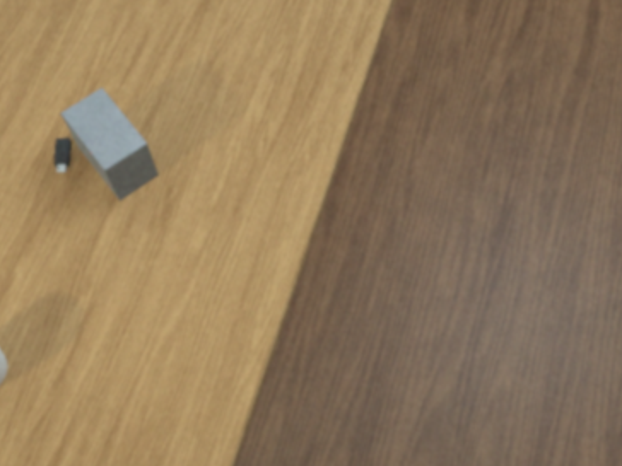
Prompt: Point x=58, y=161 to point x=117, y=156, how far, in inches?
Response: 3.4 inches

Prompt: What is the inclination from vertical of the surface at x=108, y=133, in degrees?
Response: 90 degrees

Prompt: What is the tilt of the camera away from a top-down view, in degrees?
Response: 23 degrees

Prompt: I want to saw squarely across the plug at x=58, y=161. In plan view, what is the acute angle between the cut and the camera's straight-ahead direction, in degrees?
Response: 87 degrees

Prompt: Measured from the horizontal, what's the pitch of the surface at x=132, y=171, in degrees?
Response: 90 degrees

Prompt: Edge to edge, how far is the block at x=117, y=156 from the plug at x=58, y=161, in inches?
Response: 0.2 inches

